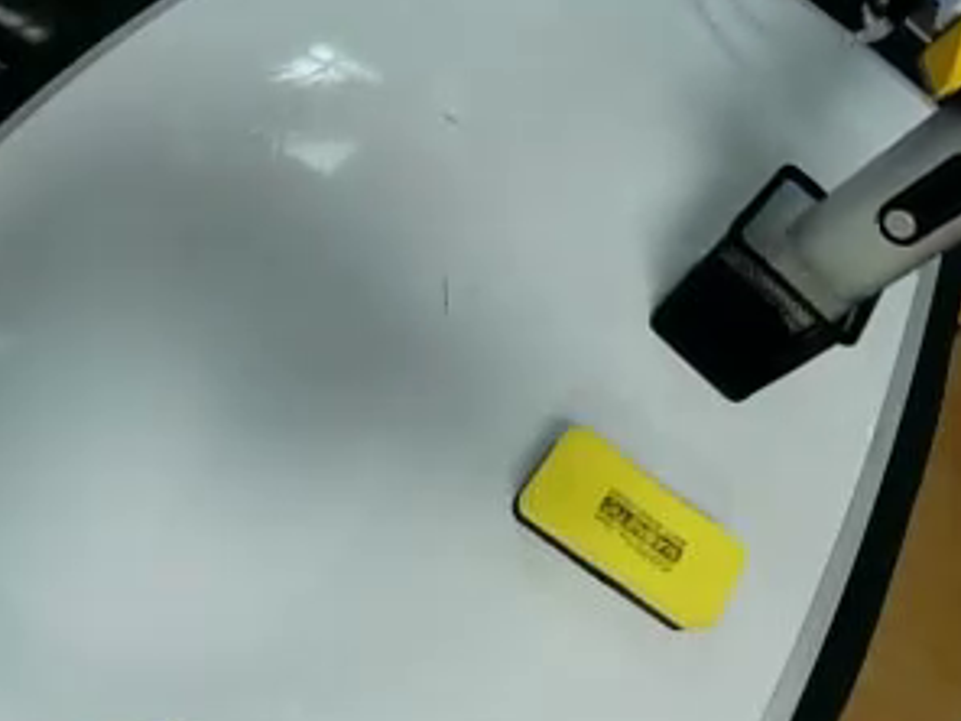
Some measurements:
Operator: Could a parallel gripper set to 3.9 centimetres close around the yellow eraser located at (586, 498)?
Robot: no
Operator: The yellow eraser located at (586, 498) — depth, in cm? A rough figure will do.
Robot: 31 centimetres
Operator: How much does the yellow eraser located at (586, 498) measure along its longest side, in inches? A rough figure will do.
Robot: 4 inches
